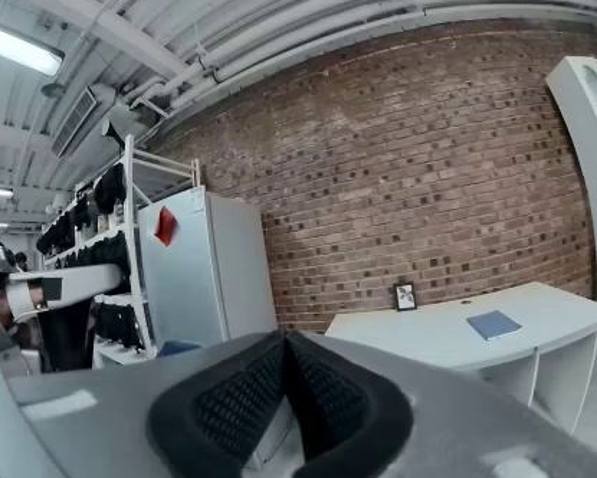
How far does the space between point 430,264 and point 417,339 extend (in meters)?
0.484

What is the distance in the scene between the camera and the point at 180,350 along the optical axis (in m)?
0.862

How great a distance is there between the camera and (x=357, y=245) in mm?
1228

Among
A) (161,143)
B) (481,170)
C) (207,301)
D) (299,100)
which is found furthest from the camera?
(161,143)

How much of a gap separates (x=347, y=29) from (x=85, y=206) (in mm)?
2211

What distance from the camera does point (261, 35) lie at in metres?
0.996

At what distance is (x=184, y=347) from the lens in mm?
867

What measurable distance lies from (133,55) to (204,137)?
2.825 feet

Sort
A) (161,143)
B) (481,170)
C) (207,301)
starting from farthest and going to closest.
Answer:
1. (161,143)
2. (481,170)
3. (207,301)

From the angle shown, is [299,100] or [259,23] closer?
[259,23]

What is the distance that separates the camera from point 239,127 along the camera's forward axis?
1495mm

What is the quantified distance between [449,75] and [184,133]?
211.0cm

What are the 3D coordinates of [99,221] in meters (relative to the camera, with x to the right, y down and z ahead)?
(-1.374, -0.108, 1.171)

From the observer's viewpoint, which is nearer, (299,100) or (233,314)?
(233,314)

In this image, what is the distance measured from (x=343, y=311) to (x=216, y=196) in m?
0.952

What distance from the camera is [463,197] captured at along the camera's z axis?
3.351 feet

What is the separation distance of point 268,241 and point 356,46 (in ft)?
4.909

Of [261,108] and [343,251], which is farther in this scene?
[261,108]

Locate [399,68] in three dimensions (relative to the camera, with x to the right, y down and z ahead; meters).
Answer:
(0.659, -1.071, 1.096)

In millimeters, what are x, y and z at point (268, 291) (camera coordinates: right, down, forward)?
(-182, 322, 1301)

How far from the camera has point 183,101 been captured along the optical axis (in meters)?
1.392

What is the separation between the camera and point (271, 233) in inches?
55.56

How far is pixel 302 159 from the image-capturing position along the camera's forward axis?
4.360 feet
